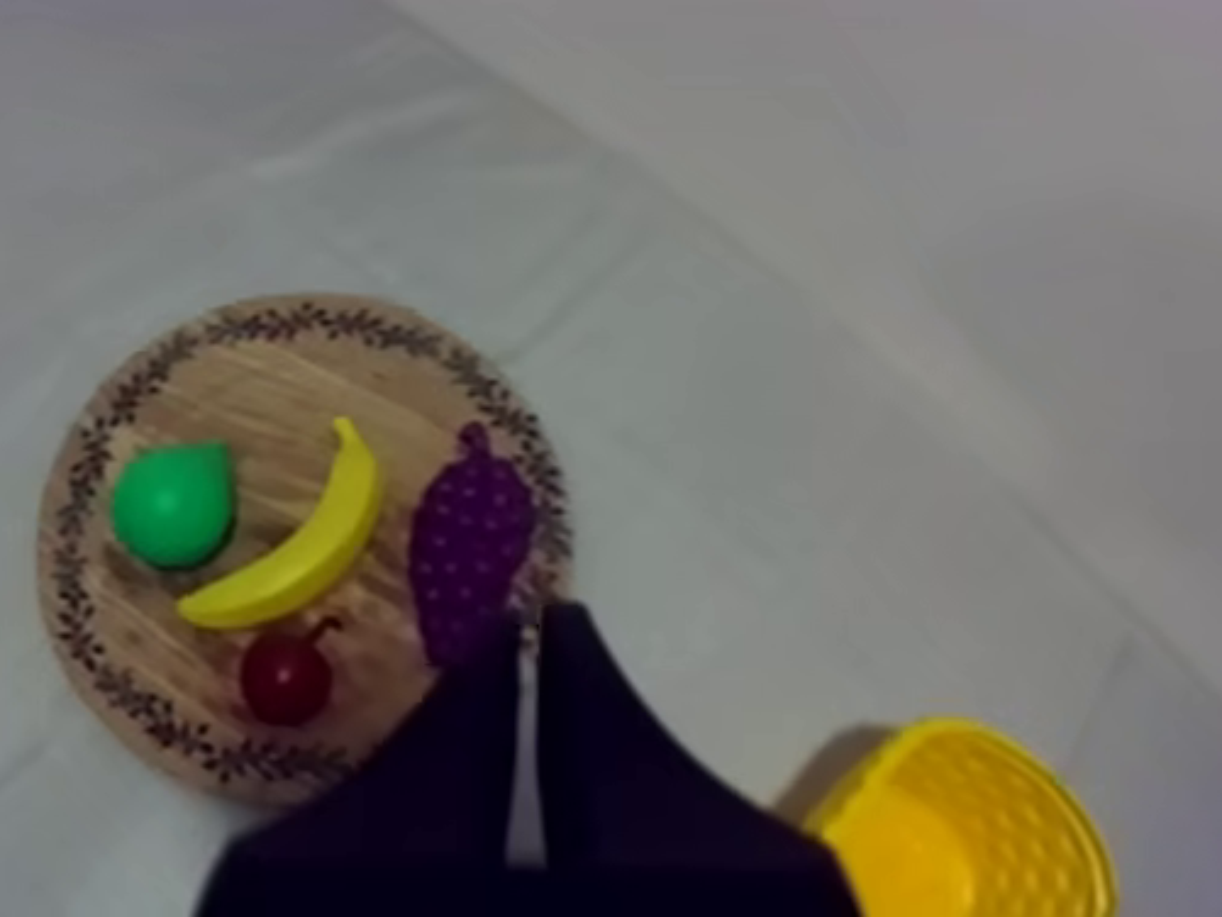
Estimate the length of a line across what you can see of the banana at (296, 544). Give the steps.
Physical size ~ 12.4 cm
Edge pixels: (225, 628), (374, 456)
Size in pixels = sqrt((374 - 225)**2 + (628 - 456)**2) = 228 px
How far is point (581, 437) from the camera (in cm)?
57.3
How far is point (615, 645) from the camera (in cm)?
52.3
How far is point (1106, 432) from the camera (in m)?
0.556
